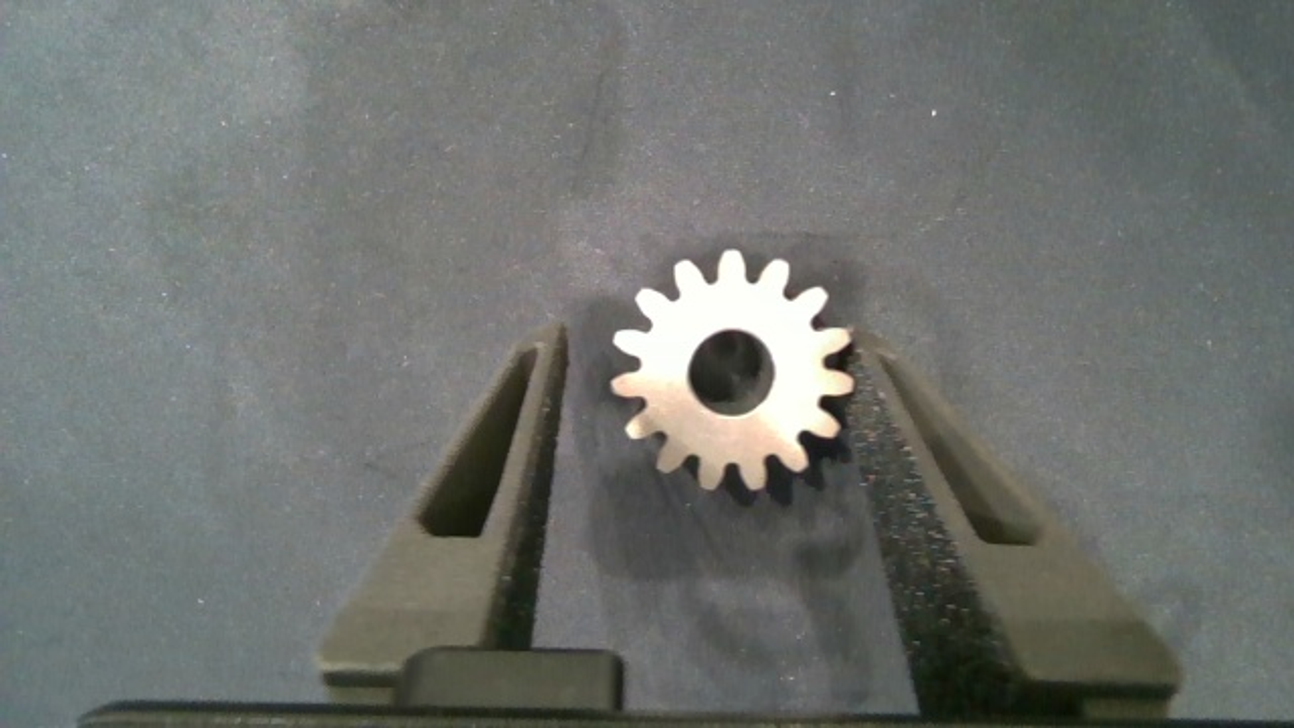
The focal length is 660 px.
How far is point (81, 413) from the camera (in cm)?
14.5
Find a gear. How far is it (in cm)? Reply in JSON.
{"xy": [734, 381], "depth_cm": 13.8}
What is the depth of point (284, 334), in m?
0.142
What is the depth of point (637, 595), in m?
0.145
